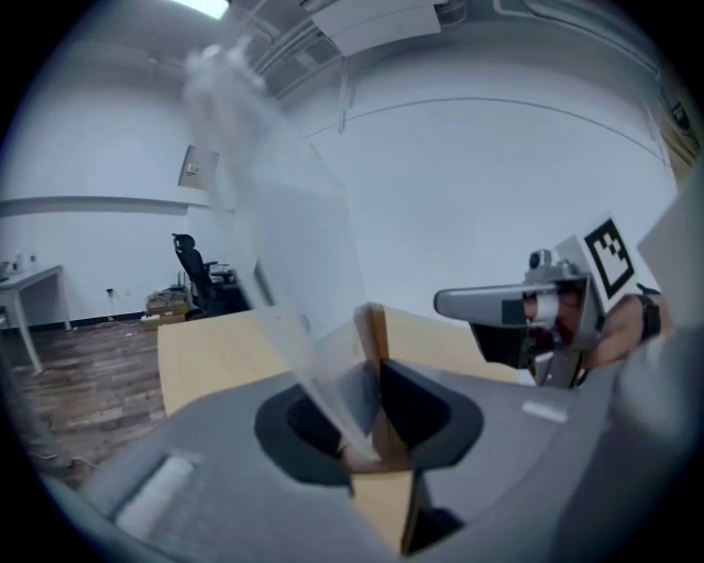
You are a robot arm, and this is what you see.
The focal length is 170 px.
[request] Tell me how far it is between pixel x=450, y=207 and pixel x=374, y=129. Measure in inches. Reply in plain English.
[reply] The 3D distance between pixel x=450, y=207 and pixel x=374, y=129 comes to 31.3 in.
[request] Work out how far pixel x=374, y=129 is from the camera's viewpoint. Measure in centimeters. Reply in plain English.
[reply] The estimated depth of pixel x=374, y=129 from the camera is 93.1 cm.
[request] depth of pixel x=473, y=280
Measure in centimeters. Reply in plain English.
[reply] Pixel x=473, y=280 is at a depth of 72.7 cm.
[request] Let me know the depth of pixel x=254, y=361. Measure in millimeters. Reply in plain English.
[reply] In this image, the depth of pixel x=254, y=361 is roughly 370 mm.
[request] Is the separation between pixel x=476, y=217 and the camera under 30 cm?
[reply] no
